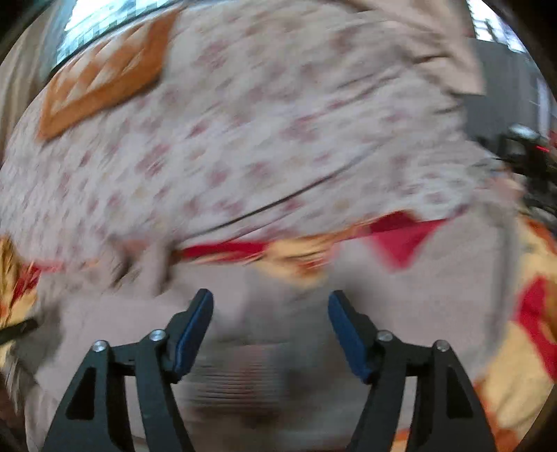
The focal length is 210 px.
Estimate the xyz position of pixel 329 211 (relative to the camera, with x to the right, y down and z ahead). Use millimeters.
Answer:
(96, -42, 333)

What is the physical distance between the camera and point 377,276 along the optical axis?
0.551 ft

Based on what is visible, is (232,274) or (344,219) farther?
(344,219)

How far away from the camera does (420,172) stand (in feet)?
1.05

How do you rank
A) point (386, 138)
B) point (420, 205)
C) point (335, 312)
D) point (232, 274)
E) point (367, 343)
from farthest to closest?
point (386, 138) → point (420, 205) → point (232, 274) → point (335, 312) → point (367, 343)

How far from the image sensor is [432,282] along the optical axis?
18.8cm

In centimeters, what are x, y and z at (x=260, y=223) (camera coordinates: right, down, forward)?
(-1.4, -2.2, 33.0)

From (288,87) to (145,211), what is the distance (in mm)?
330

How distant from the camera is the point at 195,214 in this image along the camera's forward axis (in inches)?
12.44

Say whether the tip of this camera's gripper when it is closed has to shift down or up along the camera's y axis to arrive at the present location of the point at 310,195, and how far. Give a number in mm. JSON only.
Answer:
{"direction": "up", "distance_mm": 101}

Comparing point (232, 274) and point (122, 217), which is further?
point (122, 217)

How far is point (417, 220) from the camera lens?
0.850 ft

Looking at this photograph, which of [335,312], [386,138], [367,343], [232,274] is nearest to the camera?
[367,343]

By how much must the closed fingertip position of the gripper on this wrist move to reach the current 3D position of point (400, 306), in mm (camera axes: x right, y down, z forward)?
(113, 24, 25)

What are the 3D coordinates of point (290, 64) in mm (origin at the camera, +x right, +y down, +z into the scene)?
(39, -316, 294)

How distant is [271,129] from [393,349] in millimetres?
347

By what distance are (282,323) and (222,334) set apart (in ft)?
0.19

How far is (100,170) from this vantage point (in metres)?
0.30

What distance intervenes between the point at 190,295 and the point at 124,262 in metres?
0.15

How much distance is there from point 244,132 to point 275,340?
1.016 ft

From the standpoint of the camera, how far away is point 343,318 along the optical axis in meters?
0.09

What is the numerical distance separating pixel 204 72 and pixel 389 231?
1.332 ft

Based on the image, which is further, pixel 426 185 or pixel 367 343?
pixel 426 185

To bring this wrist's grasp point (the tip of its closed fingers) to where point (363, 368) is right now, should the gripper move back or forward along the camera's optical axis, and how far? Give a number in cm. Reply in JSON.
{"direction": "back", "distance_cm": 6.7}

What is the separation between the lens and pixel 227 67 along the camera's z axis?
0.939ft

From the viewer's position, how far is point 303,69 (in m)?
0.30

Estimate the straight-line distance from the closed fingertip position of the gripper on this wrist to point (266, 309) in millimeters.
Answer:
80
